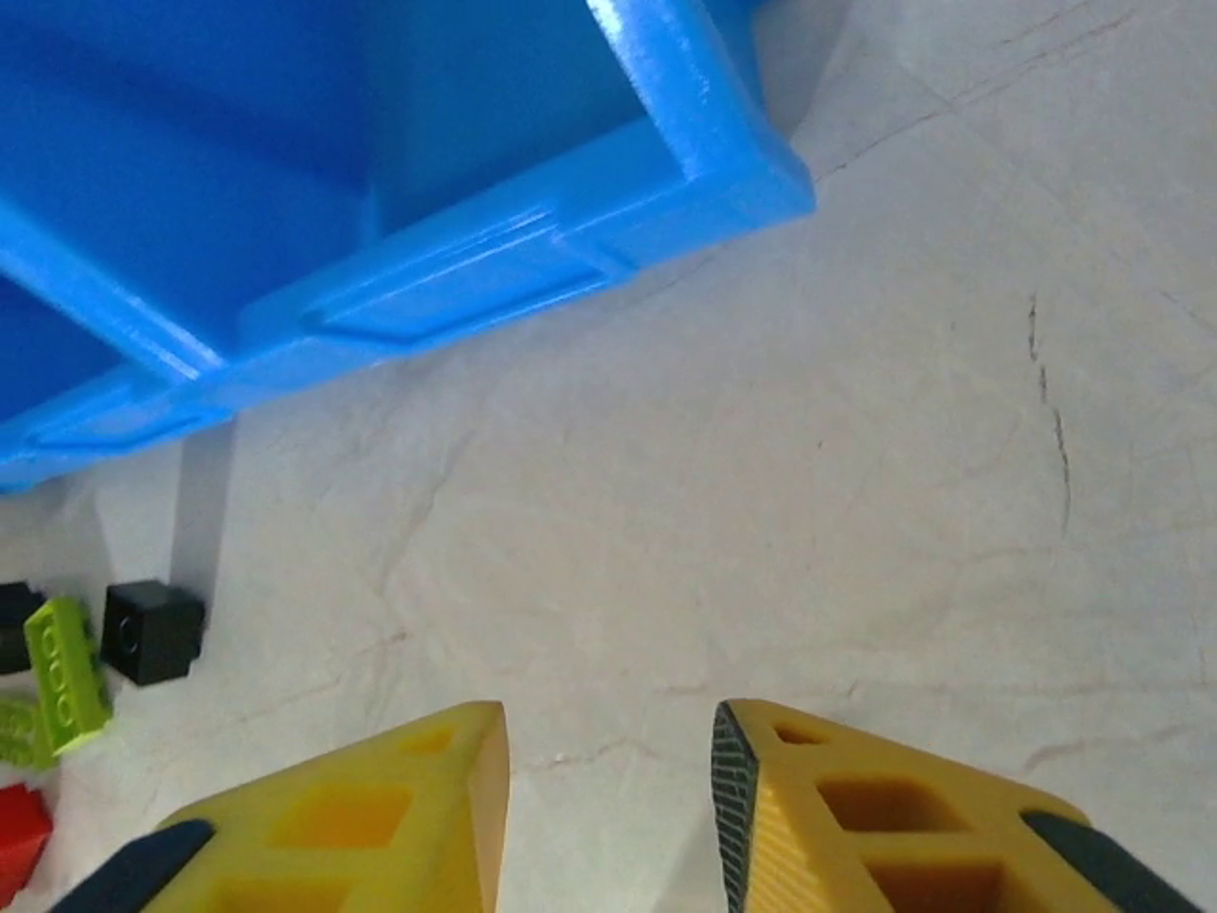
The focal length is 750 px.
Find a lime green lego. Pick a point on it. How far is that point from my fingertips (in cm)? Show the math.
Where the fingertips would meet: at (611, 740), depth ≈ 9.3 cm
Lime green lego: at (61, 645), depth ≈ 32.9 cm
Ahead = object depth - fingertip depth = 32.9 - 9.3 = 23.6 cm
Right of the fingertips ≈ -24.1 cm
Down from the fingertips ≈ 4.8 cm
Straight-line distance = √(ahead² + right² + down²) = √(23.6² + (-24.1)² + 4.8²) = 34.1 cm
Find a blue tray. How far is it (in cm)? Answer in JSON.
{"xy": [263, 200], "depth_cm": 20.5}
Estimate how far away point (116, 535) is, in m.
0.330
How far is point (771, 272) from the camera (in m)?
0.171
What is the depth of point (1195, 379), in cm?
13.0
